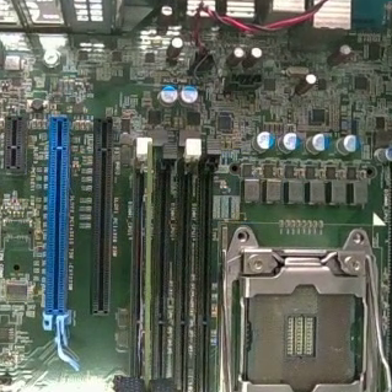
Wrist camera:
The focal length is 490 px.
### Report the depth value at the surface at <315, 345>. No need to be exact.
Roughly 239 millimetres from the viewpoint.

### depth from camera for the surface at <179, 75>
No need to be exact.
237 millimetres.

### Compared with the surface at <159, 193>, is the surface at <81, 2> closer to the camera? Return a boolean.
True

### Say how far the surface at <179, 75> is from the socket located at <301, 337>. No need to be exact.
Looks like 138 millimetres.

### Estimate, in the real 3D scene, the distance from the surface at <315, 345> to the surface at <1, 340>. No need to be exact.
approx 149 millimetres

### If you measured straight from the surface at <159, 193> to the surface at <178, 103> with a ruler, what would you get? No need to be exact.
Around 44 millimetres, point to point.

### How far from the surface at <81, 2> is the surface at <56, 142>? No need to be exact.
Approximately 61 millimetres.

